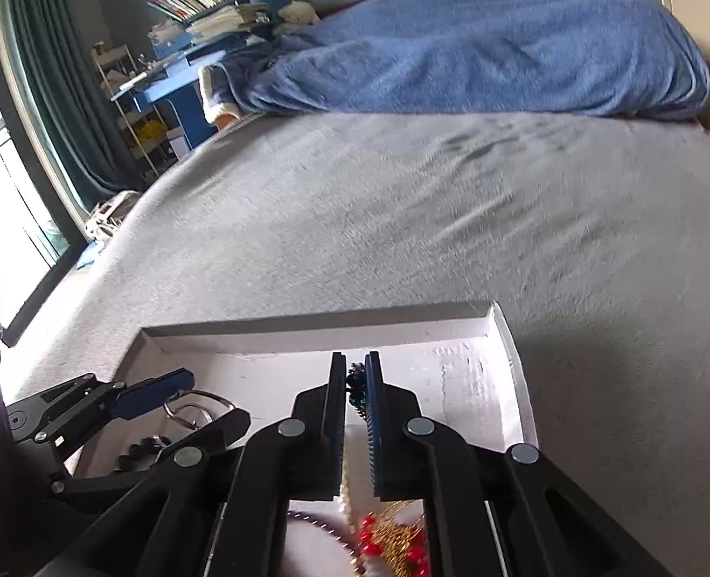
### what is distance between pixel (624, 250) and pixel (319, 166)
Report lengths in cm.
43.2 centimeters

### what is distance between pixel (569, 44) and pixel (499, 359)
Report lengths in cm.
76.3 centimeters

### what is distance between pixel (210, 176) and pixel (316, 264)
Report lengths in cm.
40.7 centimeters

